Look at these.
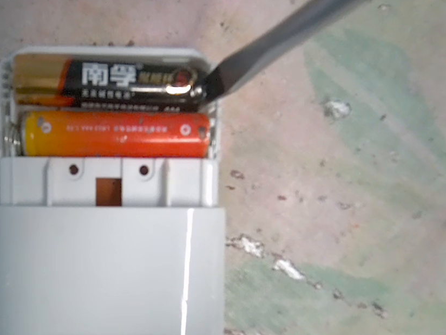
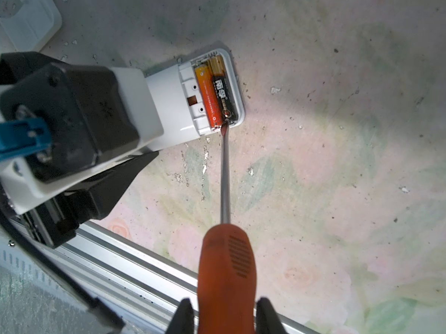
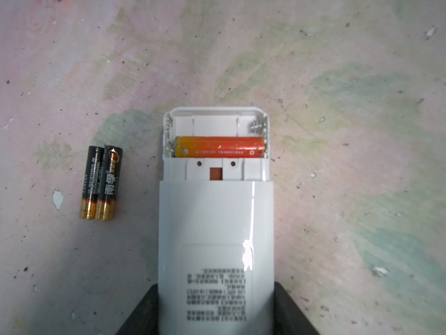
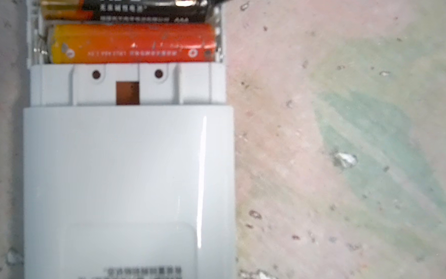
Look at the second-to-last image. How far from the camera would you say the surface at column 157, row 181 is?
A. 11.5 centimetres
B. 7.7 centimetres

A

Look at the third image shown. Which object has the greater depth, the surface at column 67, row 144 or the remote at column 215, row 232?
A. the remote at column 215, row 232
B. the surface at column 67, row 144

B

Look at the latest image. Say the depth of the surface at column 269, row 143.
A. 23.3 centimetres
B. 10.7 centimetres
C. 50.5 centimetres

B

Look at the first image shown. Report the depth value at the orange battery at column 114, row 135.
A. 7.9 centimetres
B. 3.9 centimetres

A

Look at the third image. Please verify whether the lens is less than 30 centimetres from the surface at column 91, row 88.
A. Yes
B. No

A

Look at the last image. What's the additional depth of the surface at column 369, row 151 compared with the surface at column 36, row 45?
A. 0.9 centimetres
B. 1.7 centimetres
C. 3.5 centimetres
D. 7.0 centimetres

C

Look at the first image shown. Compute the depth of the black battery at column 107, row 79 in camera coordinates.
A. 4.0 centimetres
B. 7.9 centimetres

B

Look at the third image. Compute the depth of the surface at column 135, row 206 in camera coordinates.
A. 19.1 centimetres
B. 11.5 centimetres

B

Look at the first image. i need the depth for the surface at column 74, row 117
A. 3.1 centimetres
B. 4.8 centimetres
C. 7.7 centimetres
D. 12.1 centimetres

C

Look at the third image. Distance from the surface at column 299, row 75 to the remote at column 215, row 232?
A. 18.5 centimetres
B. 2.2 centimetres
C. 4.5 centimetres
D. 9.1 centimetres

D

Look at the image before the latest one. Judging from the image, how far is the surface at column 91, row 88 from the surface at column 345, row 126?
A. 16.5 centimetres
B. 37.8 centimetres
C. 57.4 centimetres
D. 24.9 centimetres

A

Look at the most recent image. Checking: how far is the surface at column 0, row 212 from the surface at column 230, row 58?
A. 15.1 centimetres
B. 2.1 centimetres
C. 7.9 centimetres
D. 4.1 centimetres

C

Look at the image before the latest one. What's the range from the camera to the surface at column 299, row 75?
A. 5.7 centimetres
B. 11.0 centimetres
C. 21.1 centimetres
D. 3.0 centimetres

B

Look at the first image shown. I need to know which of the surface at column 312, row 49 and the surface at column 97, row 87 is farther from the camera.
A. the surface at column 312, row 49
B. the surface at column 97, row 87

A

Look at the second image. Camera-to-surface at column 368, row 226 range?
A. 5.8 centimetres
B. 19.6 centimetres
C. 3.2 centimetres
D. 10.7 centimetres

B

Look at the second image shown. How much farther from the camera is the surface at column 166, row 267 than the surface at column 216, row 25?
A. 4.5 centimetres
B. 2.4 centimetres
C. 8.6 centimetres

C

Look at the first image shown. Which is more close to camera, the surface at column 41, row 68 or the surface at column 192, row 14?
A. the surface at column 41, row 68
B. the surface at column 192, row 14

A

